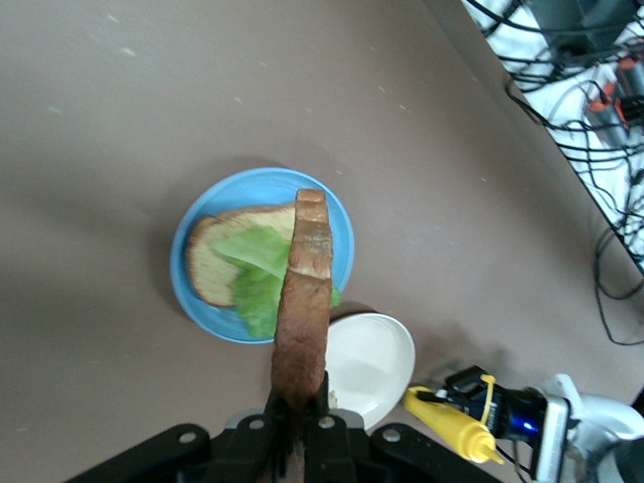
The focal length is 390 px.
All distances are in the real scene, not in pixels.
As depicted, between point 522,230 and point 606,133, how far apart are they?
0.218 m

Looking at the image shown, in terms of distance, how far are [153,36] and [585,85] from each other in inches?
23.52

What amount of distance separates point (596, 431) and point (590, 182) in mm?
403

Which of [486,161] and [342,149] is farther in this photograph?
[486,161]

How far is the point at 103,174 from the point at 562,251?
717 millimetres

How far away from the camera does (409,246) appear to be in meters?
0.531

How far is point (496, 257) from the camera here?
2.024 feet

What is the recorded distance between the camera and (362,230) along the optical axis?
48.9 cm

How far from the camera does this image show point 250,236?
1.292 ft

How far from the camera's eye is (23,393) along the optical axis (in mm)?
377

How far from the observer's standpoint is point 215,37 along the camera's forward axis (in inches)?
13.82

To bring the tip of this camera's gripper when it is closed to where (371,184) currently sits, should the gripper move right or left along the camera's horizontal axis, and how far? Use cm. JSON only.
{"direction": "right", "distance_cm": 6.7}

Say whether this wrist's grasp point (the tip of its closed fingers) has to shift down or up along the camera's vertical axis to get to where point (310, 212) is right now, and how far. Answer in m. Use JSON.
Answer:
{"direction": "up", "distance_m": 0.077}

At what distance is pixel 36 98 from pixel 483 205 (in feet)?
1.750

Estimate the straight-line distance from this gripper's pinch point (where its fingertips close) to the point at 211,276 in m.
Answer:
0.256

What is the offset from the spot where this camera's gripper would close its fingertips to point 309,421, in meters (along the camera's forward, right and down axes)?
(-0.045, 0.005, -0.008)

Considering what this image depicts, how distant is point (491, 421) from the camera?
49.6 cm

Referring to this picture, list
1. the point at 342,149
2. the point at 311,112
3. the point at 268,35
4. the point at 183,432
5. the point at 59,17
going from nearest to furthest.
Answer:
the point at 183,432
the point at 59,17
the point at 268,35
the point at 311,112
the point at 342,149

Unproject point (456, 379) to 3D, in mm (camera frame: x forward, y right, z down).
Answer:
(530, 179, 183)

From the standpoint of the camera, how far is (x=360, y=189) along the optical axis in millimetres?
469

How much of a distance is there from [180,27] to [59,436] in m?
0.424

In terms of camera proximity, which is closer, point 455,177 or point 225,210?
point 225,210

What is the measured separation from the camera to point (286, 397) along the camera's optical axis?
0.133 metres

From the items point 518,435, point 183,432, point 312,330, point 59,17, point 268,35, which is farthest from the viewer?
point 518,435

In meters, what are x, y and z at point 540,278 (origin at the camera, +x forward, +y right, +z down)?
(0.688, 0.383, 0.057)

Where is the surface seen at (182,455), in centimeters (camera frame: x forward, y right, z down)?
(10.2, -3.8, 5.5)

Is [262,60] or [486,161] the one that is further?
[486,161]
